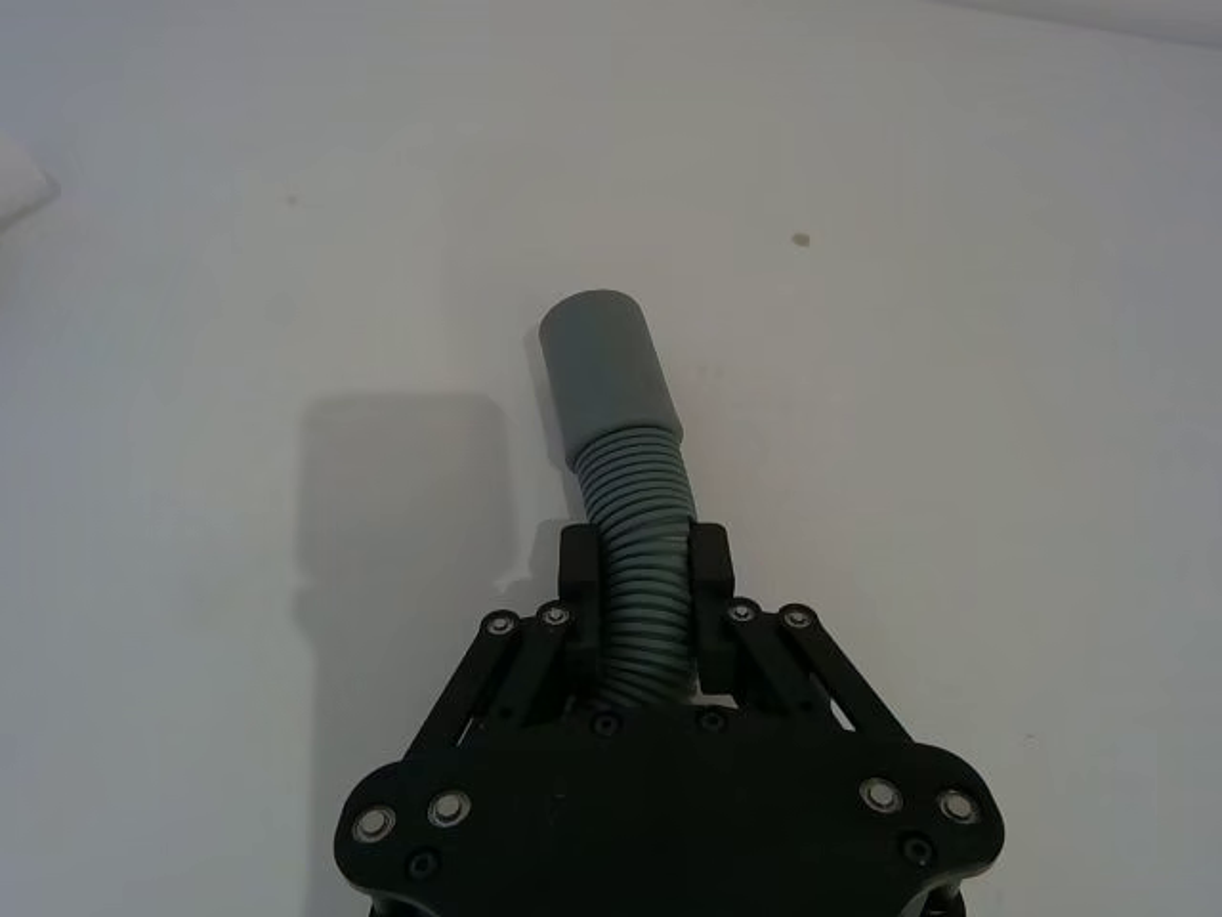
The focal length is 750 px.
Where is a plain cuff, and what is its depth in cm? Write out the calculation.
Pixel: (602, 373)
Opposite edges: (548, 385), (656, 360)
Size in the image = √((656 − 548)² + (385 − 360)²) = 111 px
Physical size ≈ 2.7 cm
Depth = focal length × physical size / size in the image = 750 × 2.7 / 111 = 18.2 cm
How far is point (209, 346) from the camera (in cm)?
20.4
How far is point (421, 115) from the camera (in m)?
0.260
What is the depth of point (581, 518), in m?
0.175
